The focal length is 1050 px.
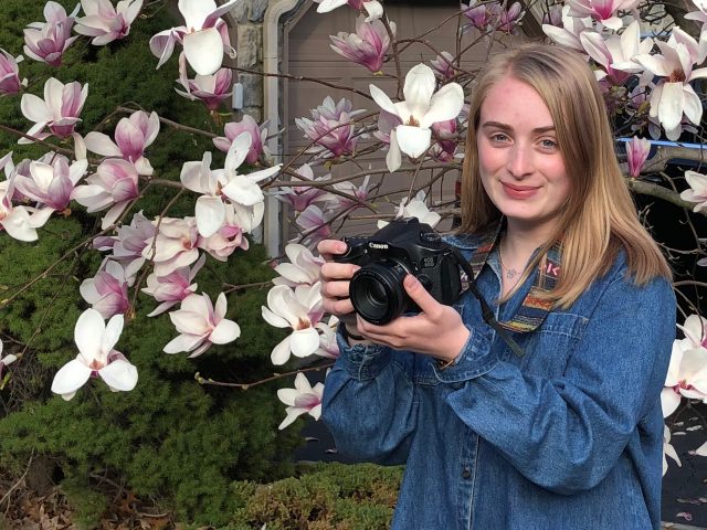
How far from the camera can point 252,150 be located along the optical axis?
230cm

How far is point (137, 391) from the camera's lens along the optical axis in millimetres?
3406

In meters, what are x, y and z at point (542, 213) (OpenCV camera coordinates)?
(0.29, -0.08, 1.63)

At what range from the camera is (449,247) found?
5.22 ft

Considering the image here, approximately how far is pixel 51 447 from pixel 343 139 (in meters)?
1.52

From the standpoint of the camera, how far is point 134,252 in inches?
85.7

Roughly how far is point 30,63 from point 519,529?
267cm

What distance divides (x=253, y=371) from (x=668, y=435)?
159 cm

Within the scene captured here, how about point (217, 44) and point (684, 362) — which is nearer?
point (217, 44)

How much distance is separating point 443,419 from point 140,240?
78 cm

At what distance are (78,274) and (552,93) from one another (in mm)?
2409

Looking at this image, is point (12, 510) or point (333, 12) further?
point (333, 12)

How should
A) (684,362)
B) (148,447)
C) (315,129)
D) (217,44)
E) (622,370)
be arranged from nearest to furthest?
(622,370) < (217,44) < (684,362) < (315,129) < (148,447)

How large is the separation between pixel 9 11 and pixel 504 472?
2804mm

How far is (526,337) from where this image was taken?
163cm

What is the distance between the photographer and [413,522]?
176cm

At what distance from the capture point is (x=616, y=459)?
1515 millimetres

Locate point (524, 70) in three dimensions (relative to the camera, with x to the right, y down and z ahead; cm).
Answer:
(26, -30, 161)

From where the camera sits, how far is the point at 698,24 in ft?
9.52

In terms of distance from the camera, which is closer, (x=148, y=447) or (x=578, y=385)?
(x=578, y=385)

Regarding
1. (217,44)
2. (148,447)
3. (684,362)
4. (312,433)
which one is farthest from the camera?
(312,433)

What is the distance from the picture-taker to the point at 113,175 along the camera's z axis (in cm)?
204

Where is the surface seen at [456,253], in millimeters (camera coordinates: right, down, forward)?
(158, -18, 1605)
